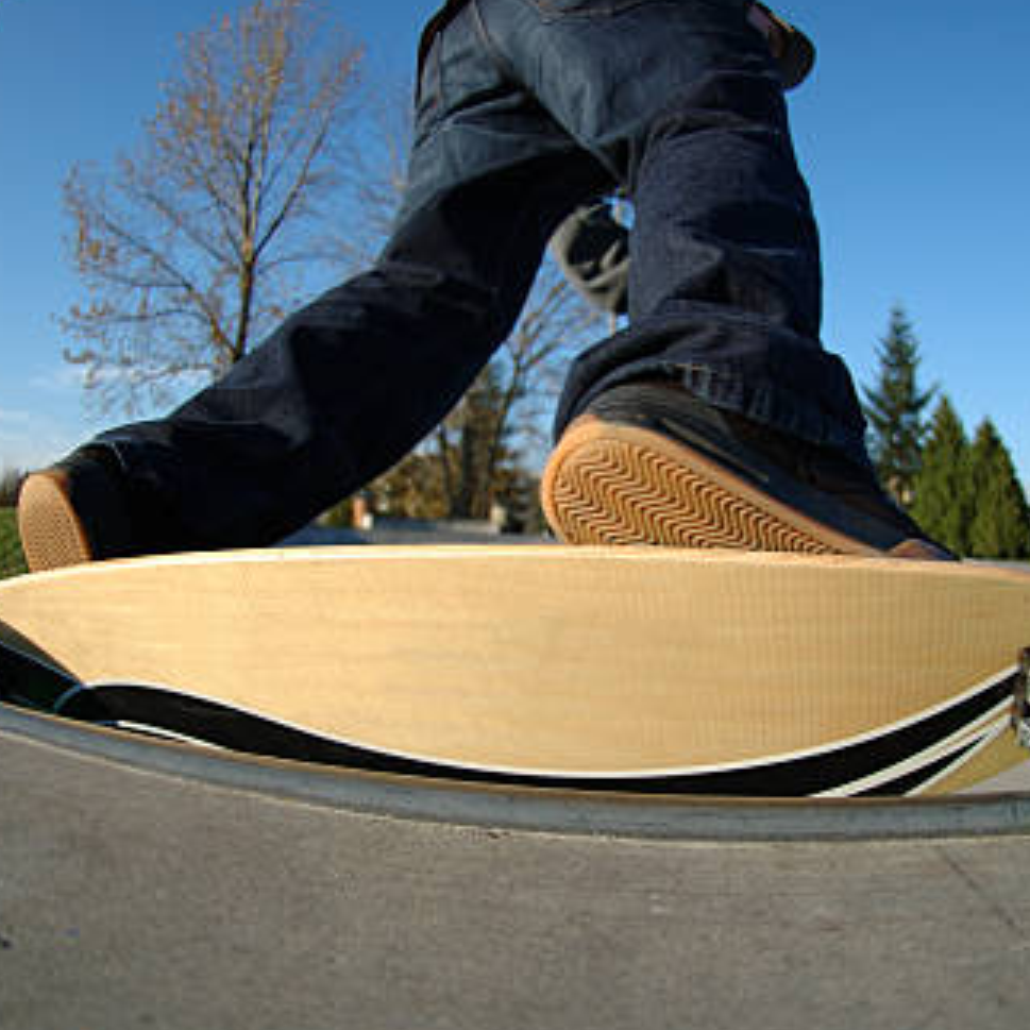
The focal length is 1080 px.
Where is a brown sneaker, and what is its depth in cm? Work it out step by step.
Position in the image: (712, 483)
Endpoints: (553, 454), (955, 556)
Span in pixels = √((955 - 553)² + (556 - 454)²) = 415 px
True span ≈ 27.7 cm
Distance from the camera = focal length × true span / span in pixels = 1080 × 27.7 / 415 = 72.1 cm
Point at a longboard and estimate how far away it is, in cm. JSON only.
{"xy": [550, 661], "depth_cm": 62.9}
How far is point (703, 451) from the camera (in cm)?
70.6
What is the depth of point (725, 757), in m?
0.644
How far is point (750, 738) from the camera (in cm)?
63.6
